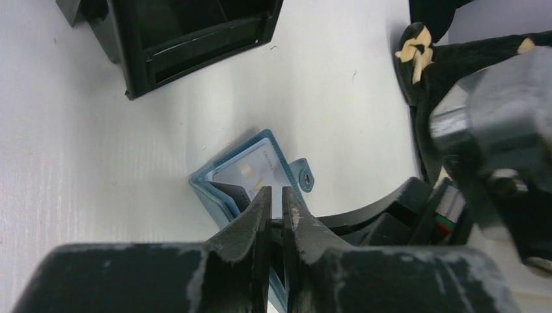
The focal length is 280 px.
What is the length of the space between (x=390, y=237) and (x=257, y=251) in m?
0.05

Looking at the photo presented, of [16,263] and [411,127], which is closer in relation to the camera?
[16,263]

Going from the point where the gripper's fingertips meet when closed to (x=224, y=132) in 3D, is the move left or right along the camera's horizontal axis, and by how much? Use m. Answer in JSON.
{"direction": "left", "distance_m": 0.044}

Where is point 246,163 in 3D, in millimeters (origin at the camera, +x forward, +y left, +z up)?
(228, 28, -5)

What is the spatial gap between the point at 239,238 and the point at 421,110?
0.45 metres

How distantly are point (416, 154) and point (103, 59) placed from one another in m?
0.47

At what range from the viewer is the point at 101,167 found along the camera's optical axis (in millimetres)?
172

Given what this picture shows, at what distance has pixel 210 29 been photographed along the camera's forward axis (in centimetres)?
17.6

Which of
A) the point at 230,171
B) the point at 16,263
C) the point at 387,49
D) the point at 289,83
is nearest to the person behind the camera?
the point at 16,263

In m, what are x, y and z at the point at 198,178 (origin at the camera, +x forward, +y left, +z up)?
(0.212, 0.062, -0.016)

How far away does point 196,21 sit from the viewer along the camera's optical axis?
0.21 meters

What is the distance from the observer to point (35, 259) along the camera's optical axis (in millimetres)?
151

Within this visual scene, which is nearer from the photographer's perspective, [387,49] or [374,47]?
[374,47]

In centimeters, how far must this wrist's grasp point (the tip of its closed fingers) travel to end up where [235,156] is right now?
8.3

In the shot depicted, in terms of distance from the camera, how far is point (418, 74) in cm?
45.2

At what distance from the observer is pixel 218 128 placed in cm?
22.7

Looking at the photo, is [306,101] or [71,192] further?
[306,101]

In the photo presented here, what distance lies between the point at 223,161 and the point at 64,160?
0.322 feet

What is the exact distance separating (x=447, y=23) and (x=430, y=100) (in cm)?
22.6

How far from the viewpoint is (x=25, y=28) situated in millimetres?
149

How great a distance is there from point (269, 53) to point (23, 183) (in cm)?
20.4

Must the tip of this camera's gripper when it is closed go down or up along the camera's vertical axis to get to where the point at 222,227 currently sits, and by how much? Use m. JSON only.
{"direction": "down", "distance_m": 0.037}

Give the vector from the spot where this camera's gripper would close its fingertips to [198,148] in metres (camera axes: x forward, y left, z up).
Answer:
(0.066, 0.061, 0.025)

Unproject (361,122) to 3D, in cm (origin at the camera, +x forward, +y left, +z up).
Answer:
(37.0, -10.7, 4.5)

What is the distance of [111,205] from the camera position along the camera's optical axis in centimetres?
17.6

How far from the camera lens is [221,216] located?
212mm

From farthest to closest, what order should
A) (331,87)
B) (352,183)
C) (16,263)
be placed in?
(352,183)
(331,87)
(16,263)
